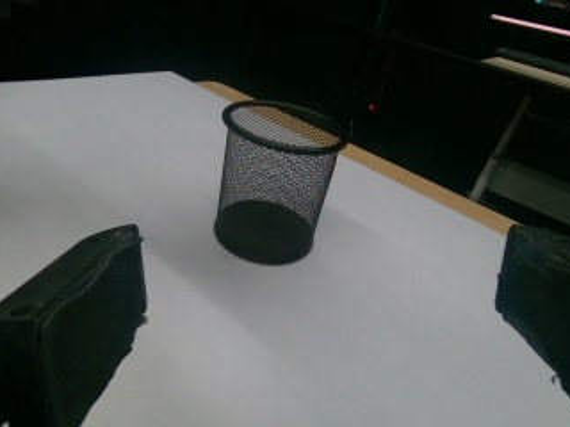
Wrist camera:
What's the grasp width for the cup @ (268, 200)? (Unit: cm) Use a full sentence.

In reality, the cup @ (268, 200) is 7.5 cm wide.

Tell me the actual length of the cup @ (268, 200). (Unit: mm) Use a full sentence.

The true length of the cup @ (268, 200), not its pixel size, is 126 mm.

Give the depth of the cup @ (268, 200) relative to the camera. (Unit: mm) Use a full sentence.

The estimated depth of the cup @ (268, 200) from the camera is 266 mm.

